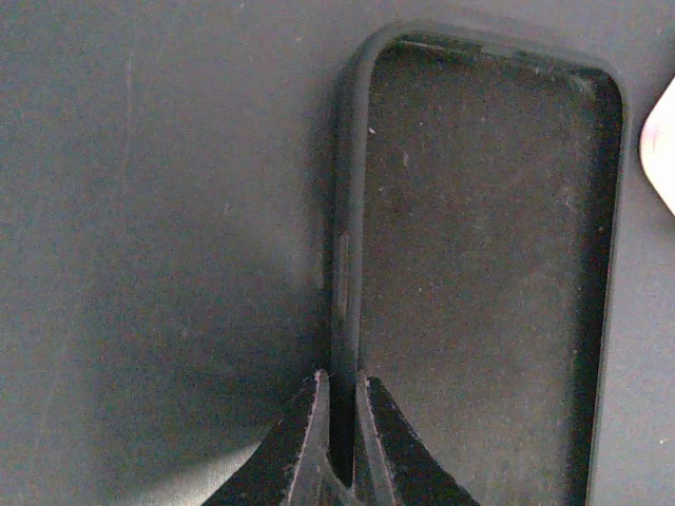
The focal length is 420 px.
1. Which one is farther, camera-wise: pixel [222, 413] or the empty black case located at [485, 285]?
empty black case located at [485, 285]
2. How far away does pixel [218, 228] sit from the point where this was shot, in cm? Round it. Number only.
9
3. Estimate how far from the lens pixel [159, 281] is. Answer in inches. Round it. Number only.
3
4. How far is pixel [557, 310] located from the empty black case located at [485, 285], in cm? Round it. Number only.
3
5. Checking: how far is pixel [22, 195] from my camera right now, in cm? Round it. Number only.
8
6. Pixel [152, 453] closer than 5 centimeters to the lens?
no
